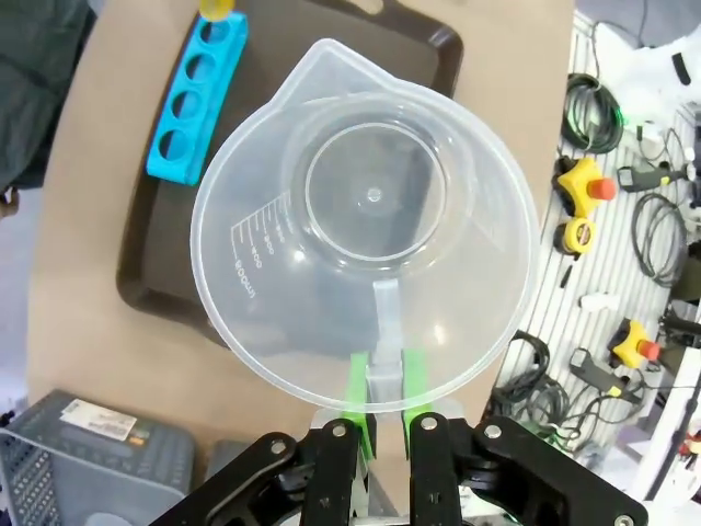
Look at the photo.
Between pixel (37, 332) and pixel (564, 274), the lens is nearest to pixel (37, 332).
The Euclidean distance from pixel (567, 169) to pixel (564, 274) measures 19 cm.
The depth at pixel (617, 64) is 57 cm.
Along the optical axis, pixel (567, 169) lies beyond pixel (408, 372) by 48 cm.
